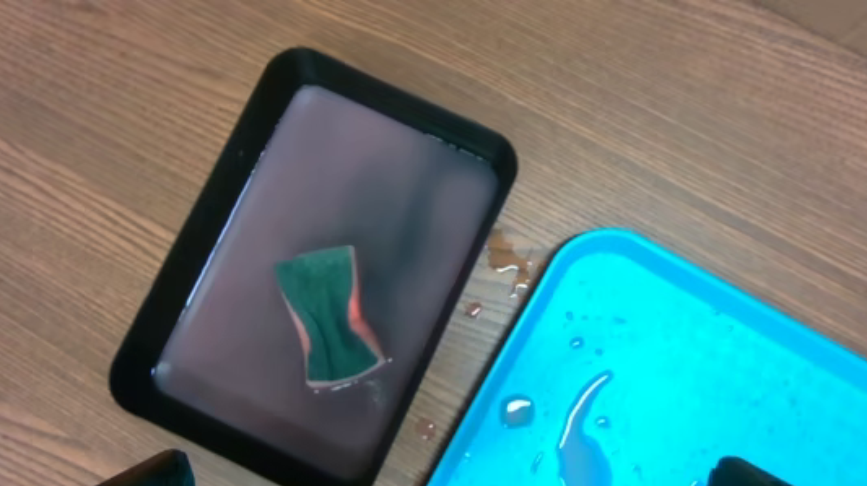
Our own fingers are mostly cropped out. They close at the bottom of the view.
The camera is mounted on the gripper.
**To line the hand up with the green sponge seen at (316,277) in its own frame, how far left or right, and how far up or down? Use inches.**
3.6 left, 2.9 down

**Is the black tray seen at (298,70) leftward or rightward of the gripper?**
left

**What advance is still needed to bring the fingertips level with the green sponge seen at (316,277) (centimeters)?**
25.4

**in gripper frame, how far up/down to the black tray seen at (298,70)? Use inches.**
2.0 up

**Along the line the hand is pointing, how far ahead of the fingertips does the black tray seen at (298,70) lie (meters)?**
0.343

